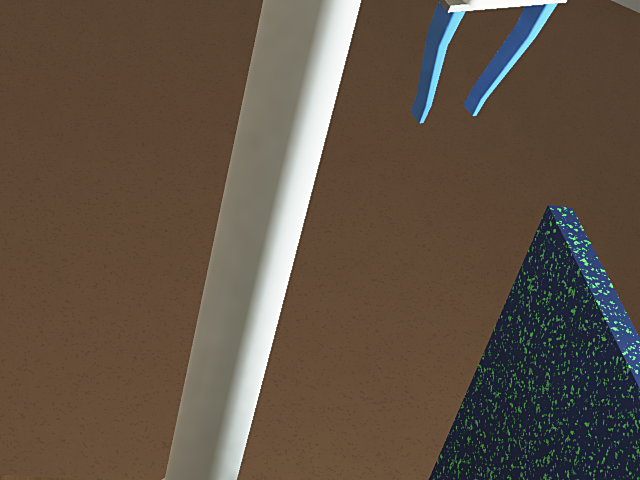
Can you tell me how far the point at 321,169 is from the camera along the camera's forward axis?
286.9 centimetres

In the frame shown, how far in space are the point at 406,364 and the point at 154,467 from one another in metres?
0.510

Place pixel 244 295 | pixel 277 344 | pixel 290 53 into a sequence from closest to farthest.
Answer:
pixel 290 53
pixel 244 295
pixel 277 344

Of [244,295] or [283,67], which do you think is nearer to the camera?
[283,67]

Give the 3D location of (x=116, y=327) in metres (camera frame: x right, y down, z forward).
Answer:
(-0.308, 0.132, 2.346)

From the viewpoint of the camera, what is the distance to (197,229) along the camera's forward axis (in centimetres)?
260.9

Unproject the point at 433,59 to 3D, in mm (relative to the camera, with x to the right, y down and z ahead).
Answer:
(82, -130, 1116)

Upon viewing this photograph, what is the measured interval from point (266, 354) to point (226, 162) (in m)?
1.915

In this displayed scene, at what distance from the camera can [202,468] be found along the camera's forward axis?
958mm

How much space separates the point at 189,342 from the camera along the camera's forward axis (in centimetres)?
236.5

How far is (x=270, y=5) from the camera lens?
2.394 feet

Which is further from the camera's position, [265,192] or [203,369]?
[203,369]

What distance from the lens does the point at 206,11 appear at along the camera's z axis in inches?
127.89

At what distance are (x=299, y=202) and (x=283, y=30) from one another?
4.44 inches

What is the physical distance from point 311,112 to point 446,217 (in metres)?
2.103

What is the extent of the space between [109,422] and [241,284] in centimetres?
137.5

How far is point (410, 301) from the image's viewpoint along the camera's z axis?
2608mm

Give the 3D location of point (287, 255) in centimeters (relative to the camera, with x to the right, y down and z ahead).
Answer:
(-1.8, 0.8, 83.8)

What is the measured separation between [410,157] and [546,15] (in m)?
1.849

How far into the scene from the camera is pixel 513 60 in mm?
1166

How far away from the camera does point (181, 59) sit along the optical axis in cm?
305.7

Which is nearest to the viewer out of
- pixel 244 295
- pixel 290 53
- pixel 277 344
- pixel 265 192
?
pixel 290 53
